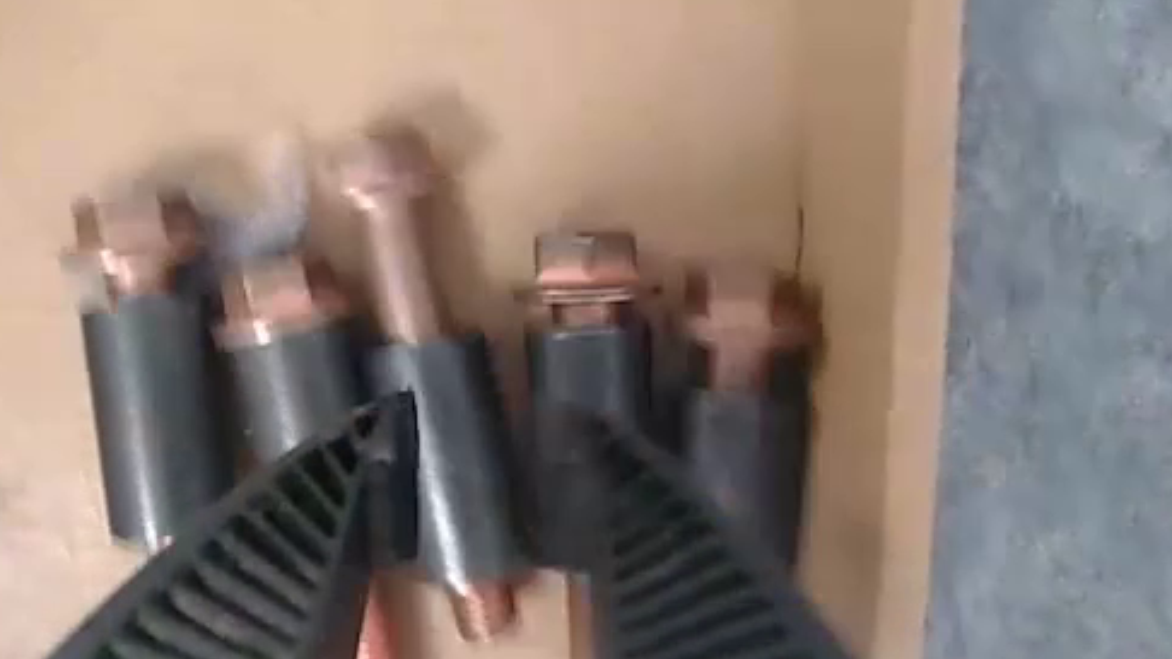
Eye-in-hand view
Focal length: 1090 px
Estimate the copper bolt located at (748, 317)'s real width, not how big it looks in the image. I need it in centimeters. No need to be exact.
2
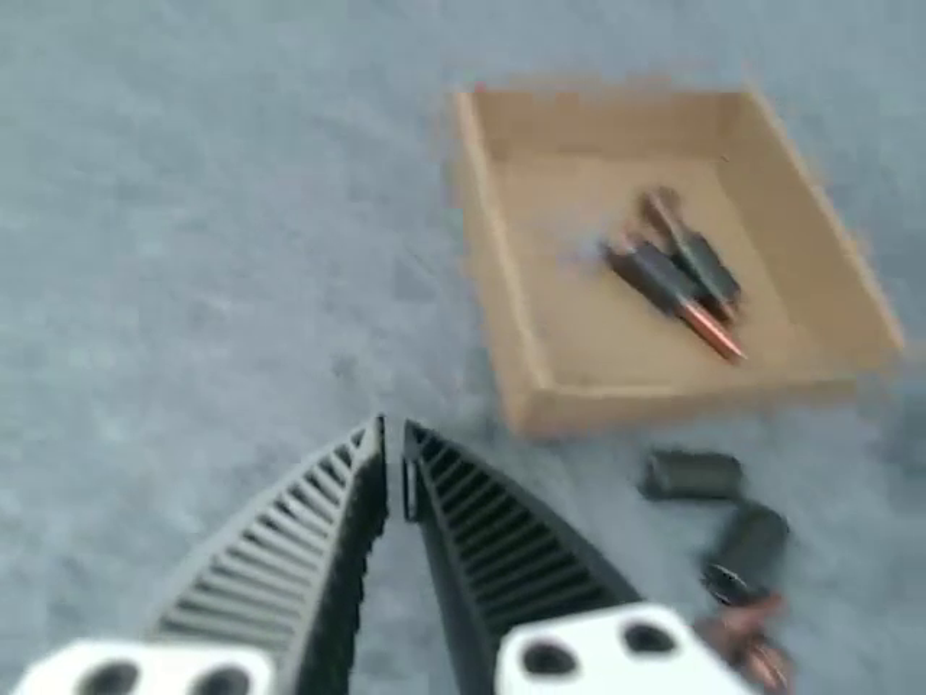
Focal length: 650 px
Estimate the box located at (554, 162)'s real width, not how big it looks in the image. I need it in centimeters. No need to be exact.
15
